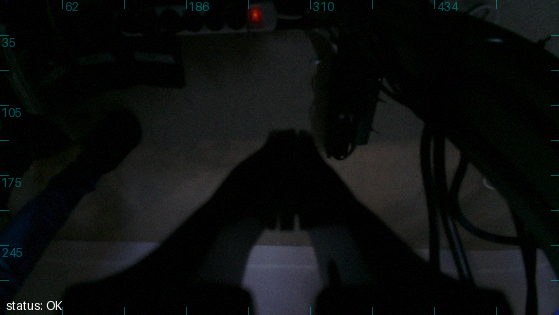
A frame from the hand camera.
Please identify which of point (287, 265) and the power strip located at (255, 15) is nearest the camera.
The power strip located at (255, 15).
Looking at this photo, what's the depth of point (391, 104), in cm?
62.4 cm.
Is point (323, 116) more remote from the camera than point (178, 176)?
No.
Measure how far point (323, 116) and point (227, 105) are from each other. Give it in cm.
27.3 cm.
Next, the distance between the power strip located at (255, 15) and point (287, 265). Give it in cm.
85.6 cm.
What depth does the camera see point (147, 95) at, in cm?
65.8 cm.
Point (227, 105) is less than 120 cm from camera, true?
Yes.
